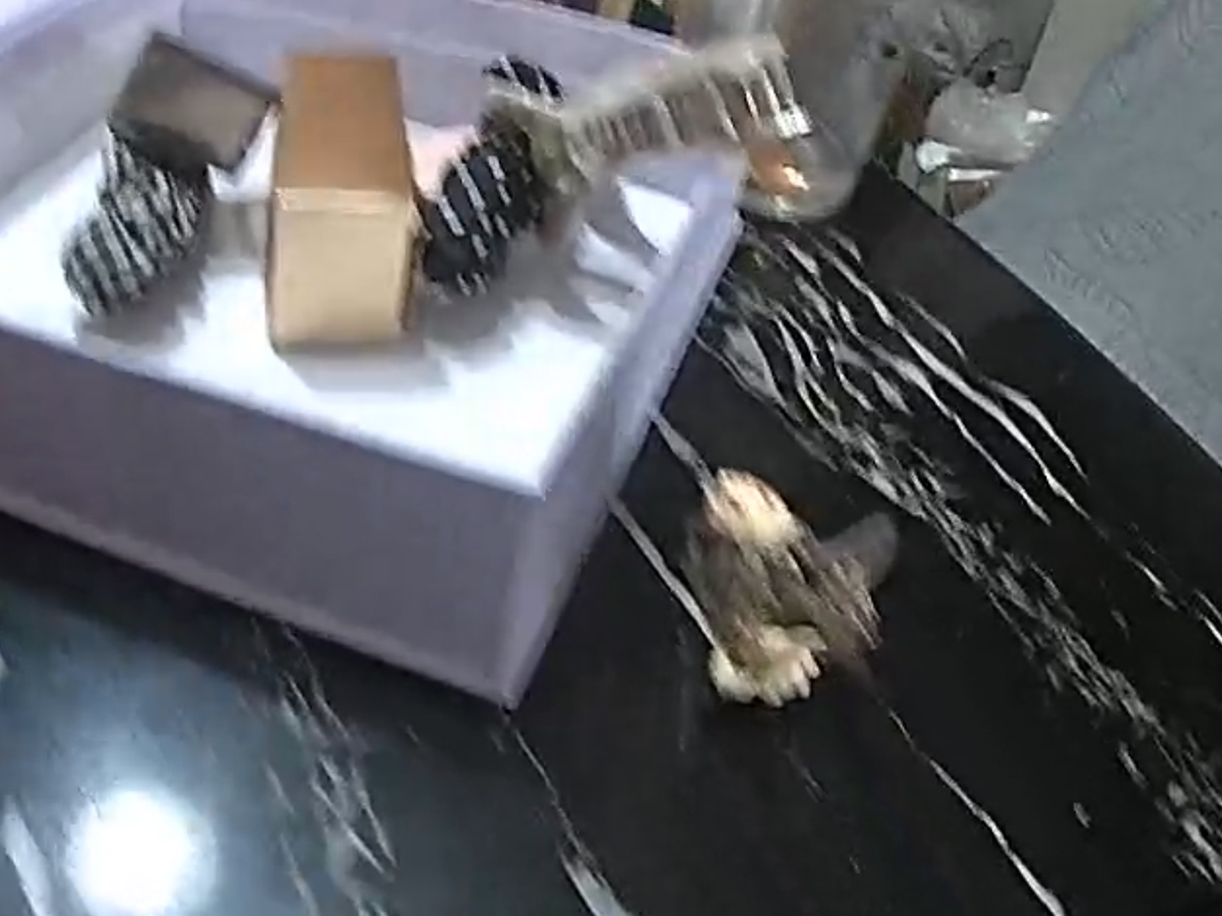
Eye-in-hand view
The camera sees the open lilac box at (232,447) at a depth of 8.8 in.
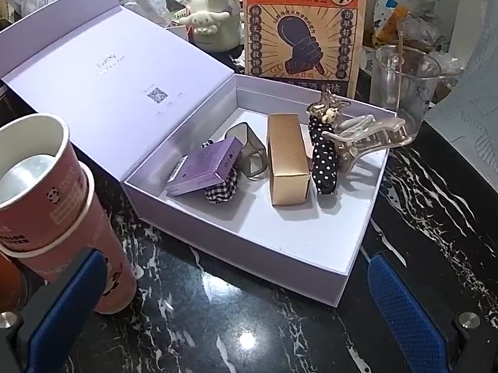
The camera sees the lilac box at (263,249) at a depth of 9.6 in.
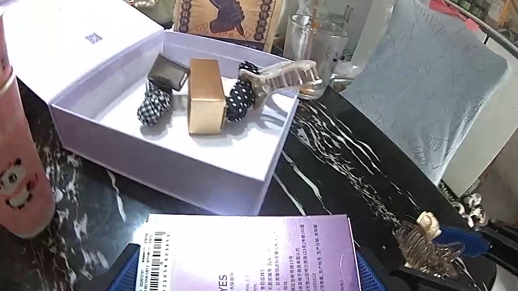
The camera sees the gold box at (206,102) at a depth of 10.3 in.
